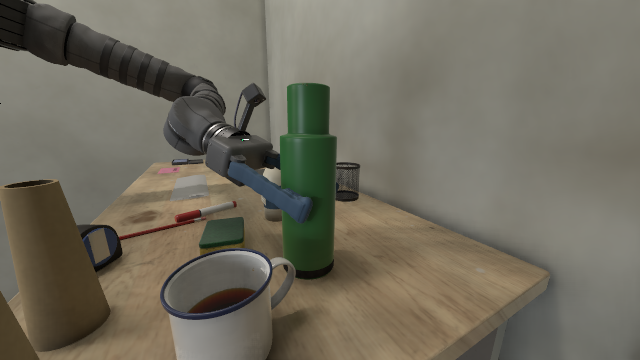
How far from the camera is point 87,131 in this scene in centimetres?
111.6

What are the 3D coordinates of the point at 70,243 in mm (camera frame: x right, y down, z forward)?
(-238, 61, 216)

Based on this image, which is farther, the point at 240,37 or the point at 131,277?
the point at 240,37

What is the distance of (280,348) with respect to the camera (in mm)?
217

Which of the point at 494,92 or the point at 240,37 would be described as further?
the point at 240,37

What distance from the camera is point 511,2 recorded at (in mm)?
344

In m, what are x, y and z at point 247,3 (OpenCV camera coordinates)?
(-0.421, -1.026, 1.317)

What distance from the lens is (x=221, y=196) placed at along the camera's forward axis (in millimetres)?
667

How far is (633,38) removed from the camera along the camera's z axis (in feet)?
0.83

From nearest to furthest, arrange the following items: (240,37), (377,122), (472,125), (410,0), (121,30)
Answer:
(472,125), (410,0), (377,122), (121,30), (240,37)

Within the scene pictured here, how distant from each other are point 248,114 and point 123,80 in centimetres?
44.4

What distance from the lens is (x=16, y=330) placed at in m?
0.15

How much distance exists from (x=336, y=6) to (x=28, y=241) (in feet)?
2.86

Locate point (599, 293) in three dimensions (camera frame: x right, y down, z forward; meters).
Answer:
(0.367, 0.149, 0.297)

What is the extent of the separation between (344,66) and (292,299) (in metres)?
0.69

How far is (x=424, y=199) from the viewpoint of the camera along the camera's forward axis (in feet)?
1.70

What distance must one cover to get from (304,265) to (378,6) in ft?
2.11

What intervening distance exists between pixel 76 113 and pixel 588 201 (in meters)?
1.75

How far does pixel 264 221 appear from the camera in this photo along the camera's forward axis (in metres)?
0.50

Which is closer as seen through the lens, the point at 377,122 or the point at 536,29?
the point at 536,29

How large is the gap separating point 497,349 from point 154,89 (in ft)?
2.94

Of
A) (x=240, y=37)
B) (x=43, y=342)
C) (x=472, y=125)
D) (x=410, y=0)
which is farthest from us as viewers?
(x=240, y=37)

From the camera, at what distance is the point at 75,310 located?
220 millimetres
